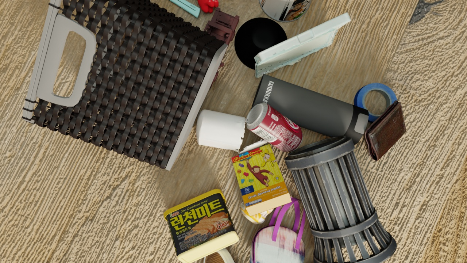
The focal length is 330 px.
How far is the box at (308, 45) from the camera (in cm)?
70.6
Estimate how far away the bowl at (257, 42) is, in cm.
74.5
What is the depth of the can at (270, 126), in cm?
68.8
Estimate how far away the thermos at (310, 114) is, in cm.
72.7
